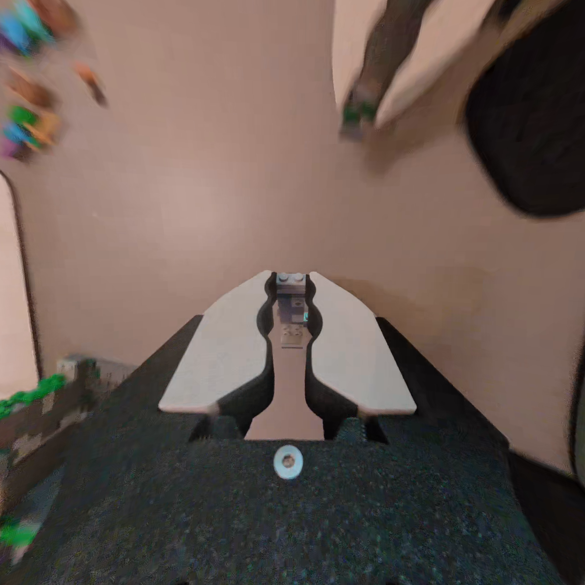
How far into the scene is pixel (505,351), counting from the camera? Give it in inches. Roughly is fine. It's about 8 inches away.
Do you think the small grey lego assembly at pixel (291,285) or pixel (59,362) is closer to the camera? The nearer one is the small grey lego assembly at pixel (291,285).
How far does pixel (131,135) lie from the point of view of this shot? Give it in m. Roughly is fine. Approximately 0.20 meters.
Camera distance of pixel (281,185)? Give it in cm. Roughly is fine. Somewhere near 20 centimeters.
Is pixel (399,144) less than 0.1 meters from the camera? No
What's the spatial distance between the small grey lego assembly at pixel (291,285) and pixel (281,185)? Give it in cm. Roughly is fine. 11 centimeters or so.
